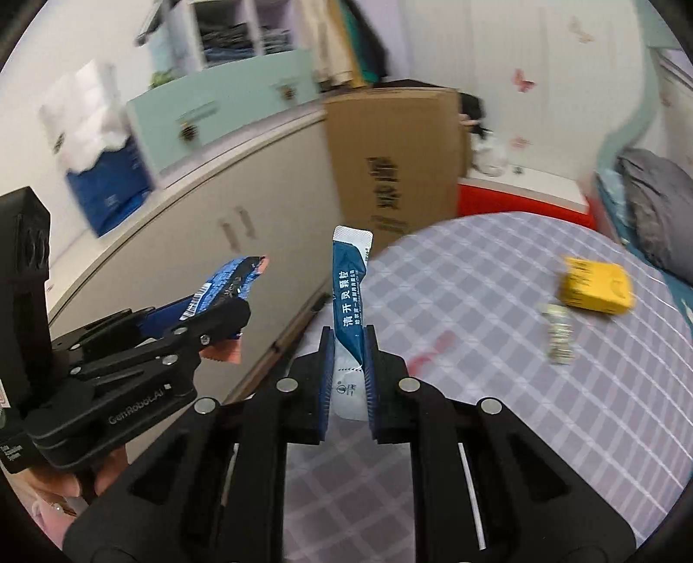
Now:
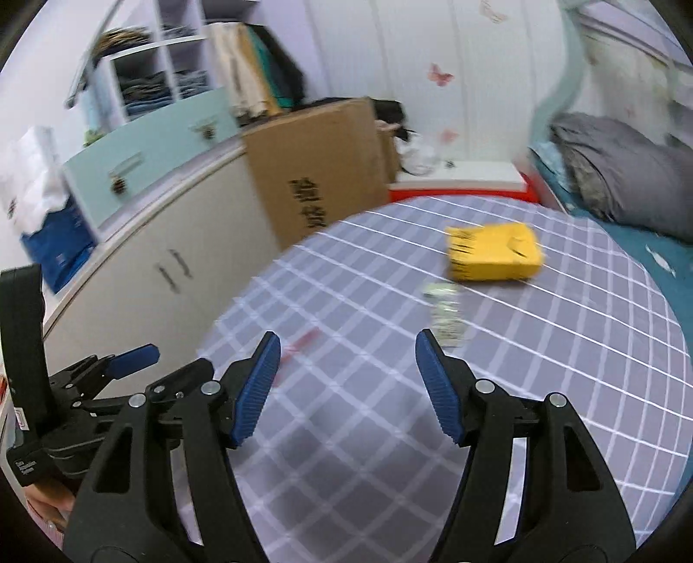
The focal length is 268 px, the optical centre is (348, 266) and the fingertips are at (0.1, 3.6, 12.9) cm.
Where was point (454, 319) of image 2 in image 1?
[564, 339]
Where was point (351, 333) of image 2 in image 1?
[485, 339]
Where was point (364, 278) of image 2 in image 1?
[489, 287]
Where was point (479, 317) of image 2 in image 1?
[580, 341]
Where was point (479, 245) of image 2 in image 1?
[594, 280]
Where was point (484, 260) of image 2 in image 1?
[596, 294]
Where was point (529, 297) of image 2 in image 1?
[615, 331]
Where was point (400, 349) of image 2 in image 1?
[525, 360]
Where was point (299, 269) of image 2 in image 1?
[421, 262]
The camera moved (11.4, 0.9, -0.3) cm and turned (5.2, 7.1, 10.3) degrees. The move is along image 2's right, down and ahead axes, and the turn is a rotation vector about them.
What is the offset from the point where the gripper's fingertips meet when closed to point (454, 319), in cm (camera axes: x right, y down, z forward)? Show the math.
In image 1: (564, 339)
Lens distortion: too large to triangulate
Estimated depth ≈ 22.7 cm
Right of the camera ≈ 9.7 cm
Down from the camera ≈ 4.8 cm
Offset = (right, down, depth) − fingertips = (9.7, 4.8, 22.7) − (0.1, 3.6, 12.9) = (9.6, 1.2, 9.8) cm
Between the fingers? no
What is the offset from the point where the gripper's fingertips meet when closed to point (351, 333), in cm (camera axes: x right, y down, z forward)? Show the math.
In image 1: (485, 339)
Lens distortion: too large to triangulate
Estimated depth ≈ 24.3 cm
Right of the camera = (x − centre x) × depth ÷ focal length = (351 − 348) × 24.3 ÷ 268 = 0.3 cm
Down from the camera = (y − centre y) × depth ÷ focal length = (333 − 266) × 24.3 ÷ 268 = 6.1 cm
Offset = (right, down, depth) − fingertips = (0.3, 6.1, 24.3) − (0.1, 3.6, 12.9) = (0.2, 2.5, 11.4) cm
Between the fingers? no
